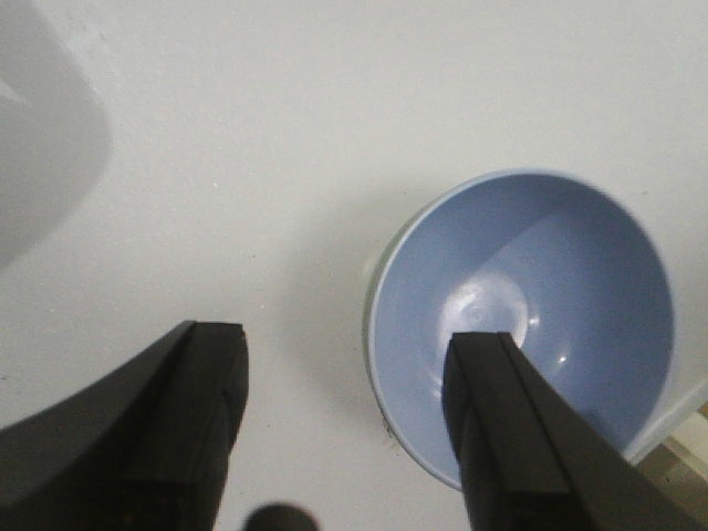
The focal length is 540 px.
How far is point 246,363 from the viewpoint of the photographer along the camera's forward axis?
115mm

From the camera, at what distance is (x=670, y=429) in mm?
296

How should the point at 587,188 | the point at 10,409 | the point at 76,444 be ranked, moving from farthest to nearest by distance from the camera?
the point at 10,409 > the point at 587,188 > the point at 76,444

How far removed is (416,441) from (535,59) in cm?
21.4

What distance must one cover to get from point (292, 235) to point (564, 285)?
14.2 cm

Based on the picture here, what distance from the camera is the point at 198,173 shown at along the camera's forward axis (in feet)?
0.96

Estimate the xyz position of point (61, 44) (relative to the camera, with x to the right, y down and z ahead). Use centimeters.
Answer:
(-15.7, -10.5, 29.2)

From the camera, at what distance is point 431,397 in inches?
9.89

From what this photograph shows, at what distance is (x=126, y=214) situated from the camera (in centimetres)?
28.8

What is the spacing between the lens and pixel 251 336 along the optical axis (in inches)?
11.31

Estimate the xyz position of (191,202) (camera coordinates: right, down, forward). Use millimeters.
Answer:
(-87, -20, 290)

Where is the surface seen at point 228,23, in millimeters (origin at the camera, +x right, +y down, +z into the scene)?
(-69, -118, 296)

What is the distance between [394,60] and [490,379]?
0.780 feet

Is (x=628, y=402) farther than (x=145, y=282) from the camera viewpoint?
No

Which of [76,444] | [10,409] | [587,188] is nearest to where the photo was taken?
[76,444]

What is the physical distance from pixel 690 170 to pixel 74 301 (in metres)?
0.34

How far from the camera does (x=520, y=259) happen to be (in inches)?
10.88

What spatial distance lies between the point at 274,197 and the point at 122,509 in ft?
0.74

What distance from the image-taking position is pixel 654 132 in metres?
0.30

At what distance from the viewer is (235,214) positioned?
0.29 metres

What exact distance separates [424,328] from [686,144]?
0.18 meters

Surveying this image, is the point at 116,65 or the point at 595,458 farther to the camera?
the point at 116,65

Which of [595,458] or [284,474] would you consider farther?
[284,474]
